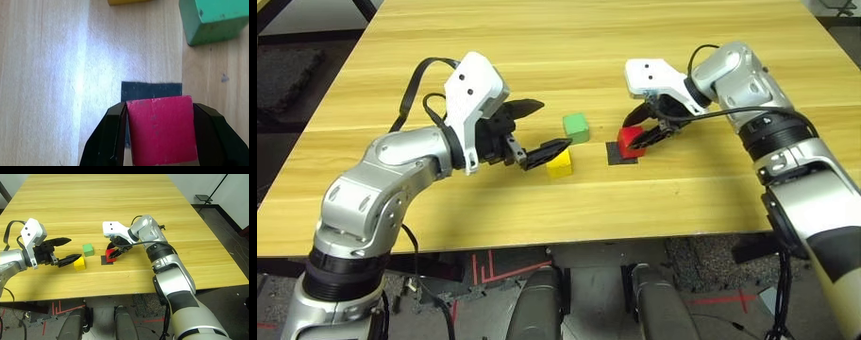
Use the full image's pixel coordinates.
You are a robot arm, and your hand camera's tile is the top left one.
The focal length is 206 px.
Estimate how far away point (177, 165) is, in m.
0.16
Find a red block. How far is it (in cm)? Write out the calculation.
Location: (161, 130)
Endpoints: (159, 98), (165, 164)
Apparent size = √((165 - 159)² + (164 - 98)²) = 66 px
Physical size ≈ 3.8 cm
Distance = focal length · physical size / apparent size = 206 · 3.8 / 66 = 11.9 cm
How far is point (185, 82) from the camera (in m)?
0.17
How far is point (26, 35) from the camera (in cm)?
17.3
